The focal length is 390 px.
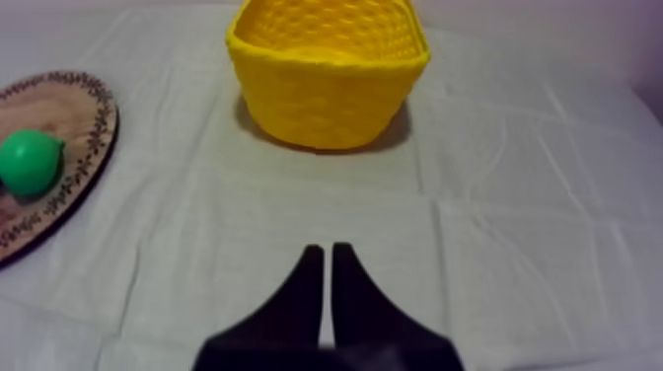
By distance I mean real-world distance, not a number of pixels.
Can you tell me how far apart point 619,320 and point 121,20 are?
30.95 inches

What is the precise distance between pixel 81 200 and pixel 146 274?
0.11 metres

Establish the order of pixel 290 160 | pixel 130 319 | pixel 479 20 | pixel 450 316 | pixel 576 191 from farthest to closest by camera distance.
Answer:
pixel 479 20 → pixel 576 191 → pixel 290 160 → pixel 450 316 → pixel 130 319

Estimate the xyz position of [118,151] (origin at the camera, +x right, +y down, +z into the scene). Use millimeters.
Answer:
(-221, -35, 333)

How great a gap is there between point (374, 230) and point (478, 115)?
9.13 inches

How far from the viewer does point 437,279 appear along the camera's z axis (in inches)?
11.59

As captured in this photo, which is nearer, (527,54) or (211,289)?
(211,289)

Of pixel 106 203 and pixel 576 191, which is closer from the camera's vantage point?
pixel 106 203

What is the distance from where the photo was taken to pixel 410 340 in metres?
0.07

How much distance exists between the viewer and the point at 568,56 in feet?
2.02

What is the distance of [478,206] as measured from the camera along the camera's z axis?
0.35 metres

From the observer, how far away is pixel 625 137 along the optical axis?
0.50 meters

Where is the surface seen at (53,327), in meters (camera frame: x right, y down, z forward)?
(-0.215, 0.104, 0.212)

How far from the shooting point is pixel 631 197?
40.5 centimetres

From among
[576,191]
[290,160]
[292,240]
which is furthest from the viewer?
[576,191]

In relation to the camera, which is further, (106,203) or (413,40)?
(413,40)

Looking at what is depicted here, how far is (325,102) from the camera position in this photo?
312mm

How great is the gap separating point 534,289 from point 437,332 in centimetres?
10.5

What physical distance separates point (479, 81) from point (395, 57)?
0.16m

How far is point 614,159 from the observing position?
452 millimetres

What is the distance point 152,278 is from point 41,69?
0.41 metres

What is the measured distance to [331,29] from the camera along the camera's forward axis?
46.9cm

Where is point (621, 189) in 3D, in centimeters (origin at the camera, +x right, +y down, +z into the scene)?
(36.9, 0.4, 41.1)
